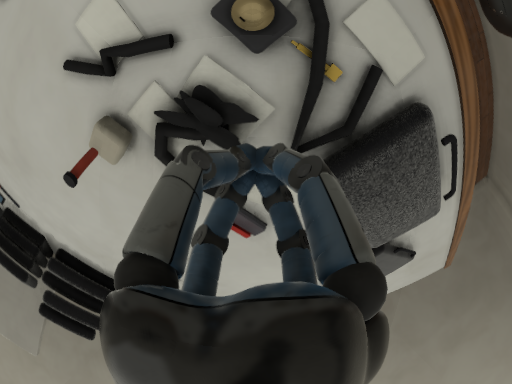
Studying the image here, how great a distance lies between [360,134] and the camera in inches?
10.00

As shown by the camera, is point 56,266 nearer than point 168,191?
No

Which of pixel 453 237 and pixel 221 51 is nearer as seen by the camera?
pixel 221 51

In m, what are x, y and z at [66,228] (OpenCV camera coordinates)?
(-0.705, 0.136, 0.495)

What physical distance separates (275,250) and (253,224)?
143mm

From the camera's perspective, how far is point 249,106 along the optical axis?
9.14 inches

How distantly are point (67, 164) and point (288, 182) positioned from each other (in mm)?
477

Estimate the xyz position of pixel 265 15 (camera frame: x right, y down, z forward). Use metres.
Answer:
(0.008, -0.142, 0.116)

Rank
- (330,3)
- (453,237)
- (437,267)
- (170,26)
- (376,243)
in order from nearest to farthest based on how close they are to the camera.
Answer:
1. (330,3)
2. (170,26)
3. (376,243)
4. (453,237)
5. (437,267)

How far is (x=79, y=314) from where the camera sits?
0.54 metres

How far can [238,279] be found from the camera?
0.64m

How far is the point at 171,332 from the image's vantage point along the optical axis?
1.18 inches

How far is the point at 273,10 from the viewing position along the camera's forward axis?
116mm

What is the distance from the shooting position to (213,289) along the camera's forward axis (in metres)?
0.10

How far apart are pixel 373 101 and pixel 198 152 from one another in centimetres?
25.0

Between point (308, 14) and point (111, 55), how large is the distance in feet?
0.76

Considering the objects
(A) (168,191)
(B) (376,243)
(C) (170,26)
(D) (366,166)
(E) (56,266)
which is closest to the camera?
(A) (168,191)

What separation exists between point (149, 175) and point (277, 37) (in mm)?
293

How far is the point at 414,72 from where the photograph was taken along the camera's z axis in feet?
0.57

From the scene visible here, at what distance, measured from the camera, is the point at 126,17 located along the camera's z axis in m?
0.14

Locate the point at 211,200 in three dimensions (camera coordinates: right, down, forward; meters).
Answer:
(-0.081, 0.016, 0.358)

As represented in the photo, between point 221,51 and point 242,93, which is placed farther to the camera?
point 242,93

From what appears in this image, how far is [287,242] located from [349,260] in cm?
7.3
